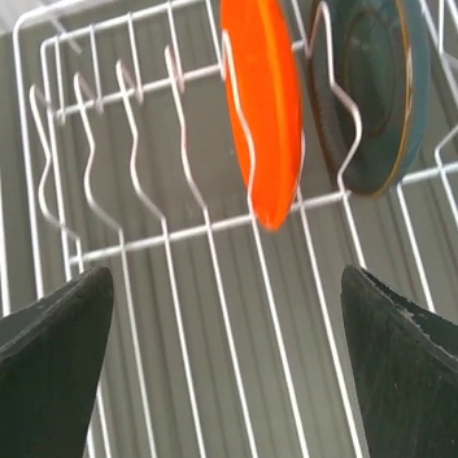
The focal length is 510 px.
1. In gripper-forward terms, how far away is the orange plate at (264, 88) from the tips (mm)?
roughly 119 millimeters
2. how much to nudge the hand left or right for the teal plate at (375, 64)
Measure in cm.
right: 7.7 centimeters
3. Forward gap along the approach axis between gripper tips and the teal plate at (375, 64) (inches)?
roughly 6.0 inches
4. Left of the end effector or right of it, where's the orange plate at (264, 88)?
right
